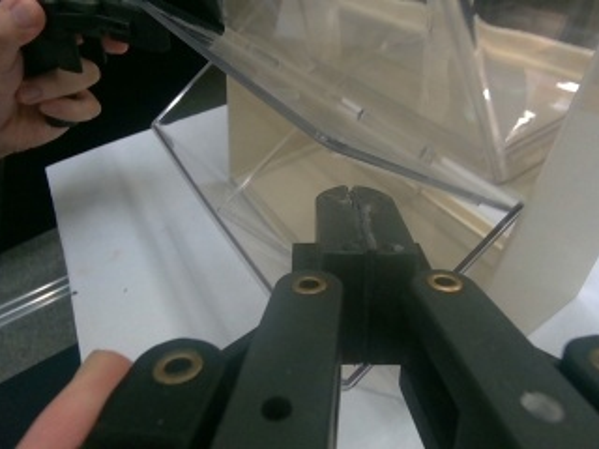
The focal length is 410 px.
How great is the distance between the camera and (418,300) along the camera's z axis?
2.81 inches

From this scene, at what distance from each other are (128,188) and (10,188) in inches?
39.59

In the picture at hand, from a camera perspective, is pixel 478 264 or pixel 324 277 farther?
pixel 478 264

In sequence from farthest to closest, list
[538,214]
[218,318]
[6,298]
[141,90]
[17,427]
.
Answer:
[6,298] > [141,90] > [17,427] > [218,318] > [538,214]

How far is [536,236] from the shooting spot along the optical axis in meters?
0.151

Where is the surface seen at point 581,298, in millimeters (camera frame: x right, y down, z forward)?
(174, 46, 241)

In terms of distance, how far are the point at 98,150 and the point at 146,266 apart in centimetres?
20.0

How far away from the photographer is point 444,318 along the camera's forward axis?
0.212 feet

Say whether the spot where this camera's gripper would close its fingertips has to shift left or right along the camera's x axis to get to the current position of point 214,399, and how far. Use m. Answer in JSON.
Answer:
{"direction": "left", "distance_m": 0.026}

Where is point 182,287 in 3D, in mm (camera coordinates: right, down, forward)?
(-83, 45, 294)

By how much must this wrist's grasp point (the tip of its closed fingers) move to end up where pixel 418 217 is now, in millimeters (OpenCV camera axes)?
(76, -14, 195)

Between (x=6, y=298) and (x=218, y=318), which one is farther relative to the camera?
(x=6, y=298)

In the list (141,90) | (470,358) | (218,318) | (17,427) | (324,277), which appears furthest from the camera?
(141,90)

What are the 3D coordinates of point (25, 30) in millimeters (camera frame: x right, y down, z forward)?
(-168, -119, 257)

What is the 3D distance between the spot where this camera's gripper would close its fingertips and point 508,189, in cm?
6.7

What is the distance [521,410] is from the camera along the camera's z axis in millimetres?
47

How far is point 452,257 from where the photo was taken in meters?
0.276

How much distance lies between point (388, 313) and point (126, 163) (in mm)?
399

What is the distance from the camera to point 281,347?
6.1 cm

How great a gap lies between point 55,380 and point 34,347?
921 mm

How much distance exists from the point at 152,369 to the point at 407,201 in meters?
0.285

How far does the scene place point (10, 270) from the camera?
1.325 m

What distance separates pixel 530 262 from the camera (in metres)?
0.165

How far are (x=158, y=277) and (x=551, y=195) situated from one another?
259 millimetres

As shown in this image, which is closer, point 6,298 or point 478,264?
point 478,264

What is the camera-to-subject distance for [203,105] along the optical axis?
1.129 ft

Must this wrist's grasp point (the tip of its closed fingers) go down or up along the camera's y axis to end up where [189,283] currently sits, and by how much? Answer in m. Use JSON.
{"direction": "down", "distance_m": 0.034}
